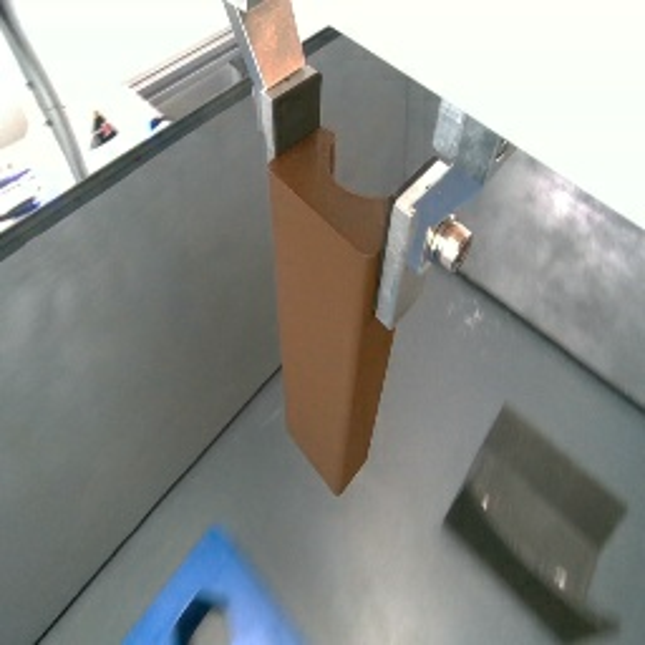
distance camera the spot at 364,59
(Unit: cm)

51.1 cm

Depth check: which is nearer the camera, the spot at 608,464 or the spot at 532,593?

the spot at 532,593

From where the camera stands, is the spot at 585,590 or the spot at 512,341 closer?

the spot at 585,590

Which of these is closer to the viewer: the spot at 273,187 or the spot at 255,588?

the spot at 273,187

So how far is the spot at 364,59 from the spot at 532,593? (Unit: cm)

48.1 cm

